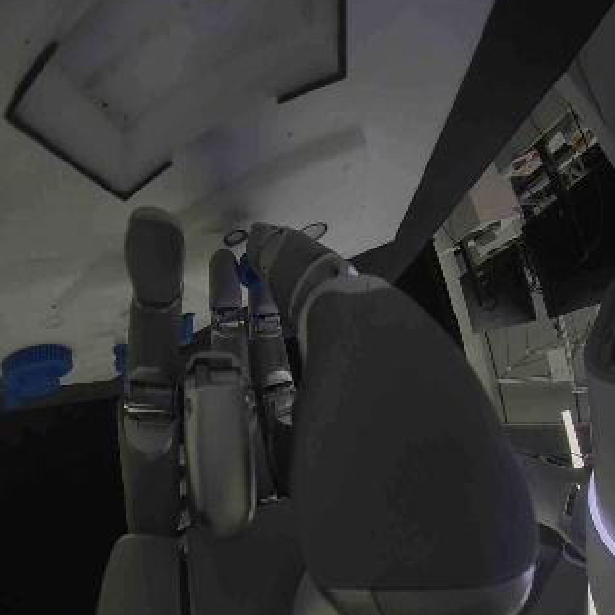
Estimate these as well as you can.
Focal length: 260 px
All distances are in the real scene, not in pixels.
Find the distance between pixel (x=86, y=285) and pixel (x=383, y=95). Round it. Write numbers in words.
Six inches.
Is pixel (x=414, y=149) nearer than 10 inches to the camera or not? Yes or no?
Yes.
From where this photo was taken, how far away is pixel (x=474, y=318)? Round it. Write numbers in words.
Fifty-seven inches.
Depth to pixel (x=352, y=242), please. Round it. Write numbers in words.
Eight inches.
